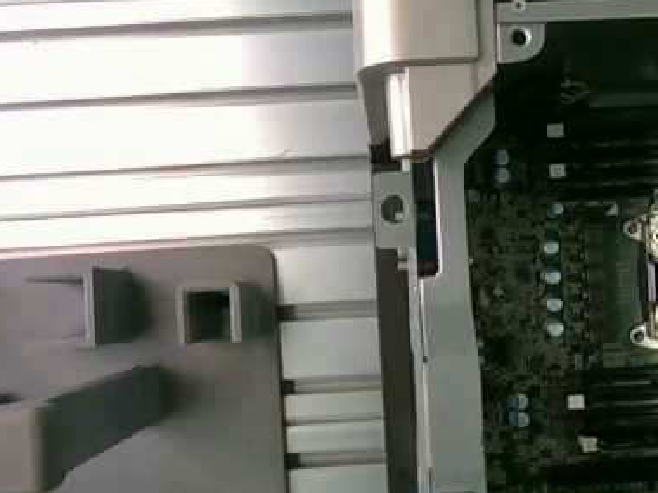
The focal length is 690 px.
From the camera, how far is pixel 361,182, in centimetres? about 37.6cm
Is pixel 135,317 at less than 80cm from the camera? yep
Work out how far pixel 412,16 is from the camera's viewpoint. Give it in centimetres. about 20.7cm
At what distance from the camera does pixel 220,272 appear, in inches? about 14.8in
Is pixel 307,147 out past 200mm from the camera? yep
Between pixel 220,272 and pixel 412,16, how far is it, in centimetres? about 20.6cm
